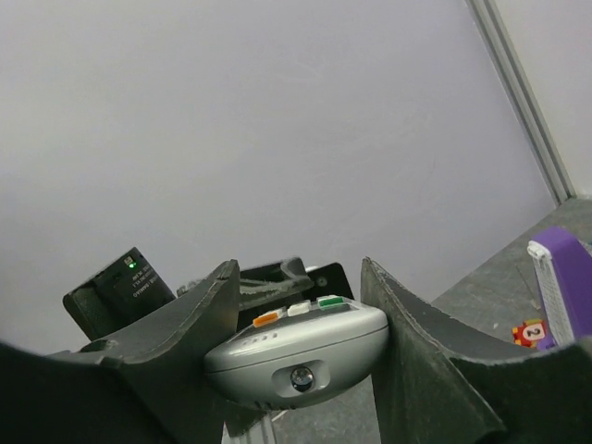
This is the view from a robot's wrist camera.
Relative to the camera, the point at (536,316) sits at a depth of 55.3 centimetres.
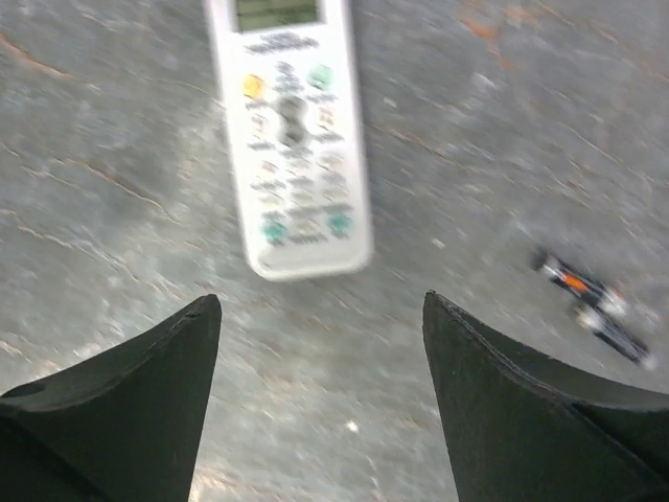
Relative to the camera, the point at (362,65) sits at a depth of 18.2 centimetres.
